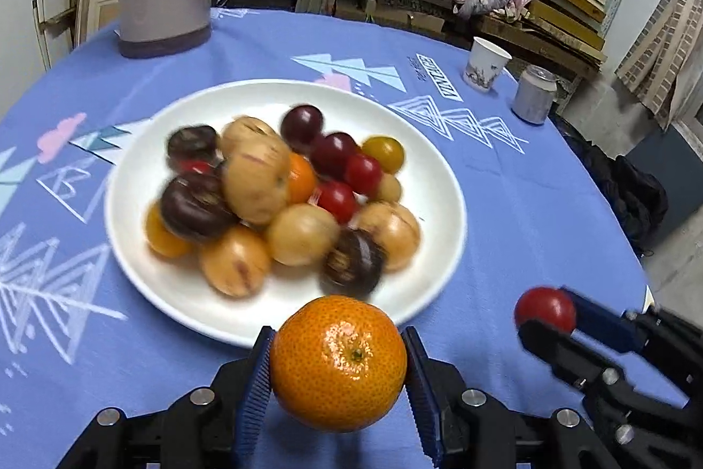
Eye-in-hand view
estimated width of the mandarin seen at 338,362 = 4 centimetres
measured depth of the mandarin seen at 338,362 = 9 centimetres
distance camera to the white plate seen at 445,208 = 24 centimetres
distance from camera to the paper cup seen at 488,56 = 43 centimetres
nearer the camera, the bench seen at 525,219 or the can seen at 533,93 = the bench
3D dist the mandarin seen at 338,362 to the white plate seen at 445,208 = 18 centimetres
